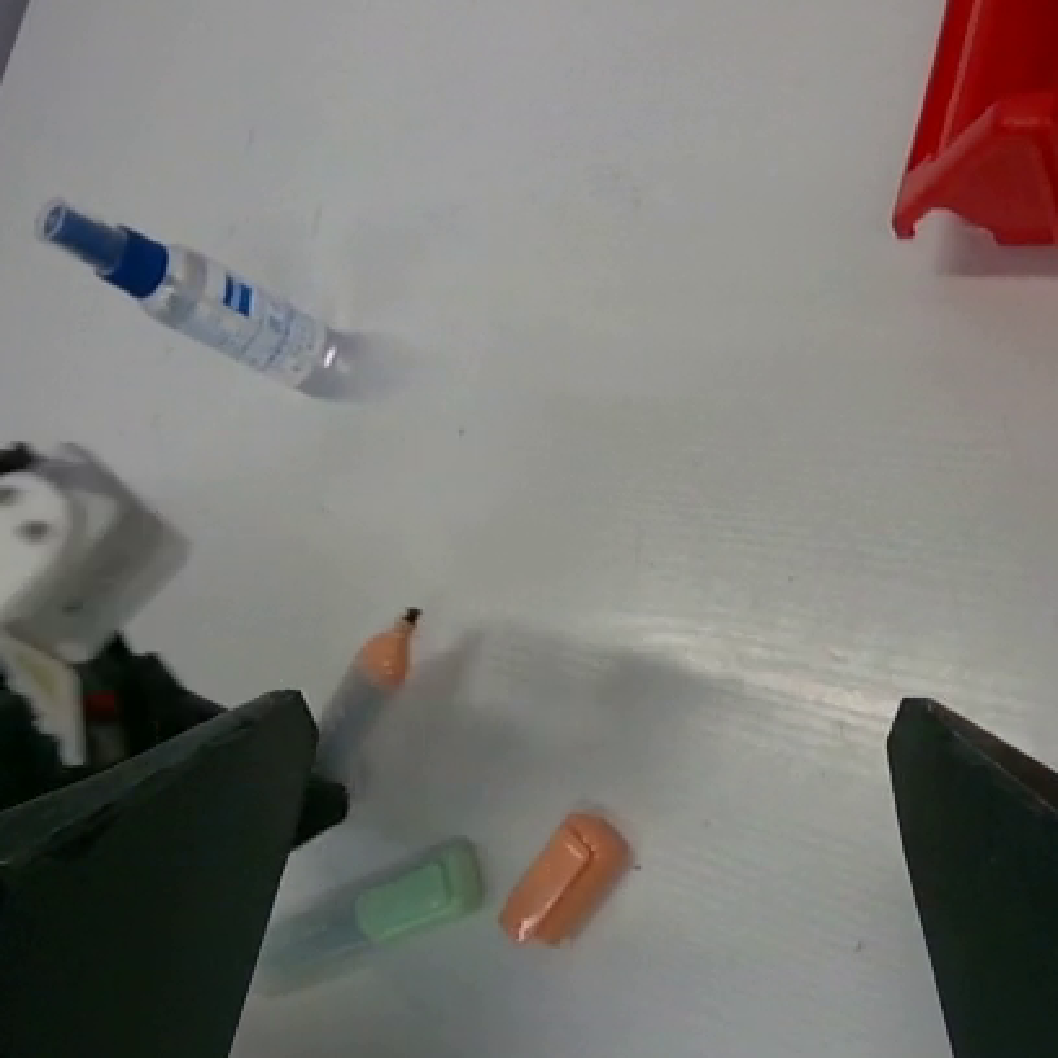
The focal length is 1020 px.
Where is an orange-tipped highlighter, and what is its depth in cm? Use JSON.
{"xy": [379, 672], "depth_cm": 39.6}
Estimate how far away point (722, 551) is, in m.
0.341
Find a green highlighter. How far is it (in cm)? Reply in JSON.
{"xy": [423, 893], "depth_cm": 35.0}
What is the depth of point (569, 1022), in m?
0.330
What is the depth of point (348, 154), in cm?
48.9
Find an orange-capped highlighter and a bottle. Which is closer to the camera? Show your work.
Orange-capped highlighter: pixel (579, 867), depth ≈ 32.4 cm
Bottle: pixel (188, 291), depth ≈ 38.8 cm
Compare the depths: 32.4 < 38.8
Answer: orange-capped highlighter
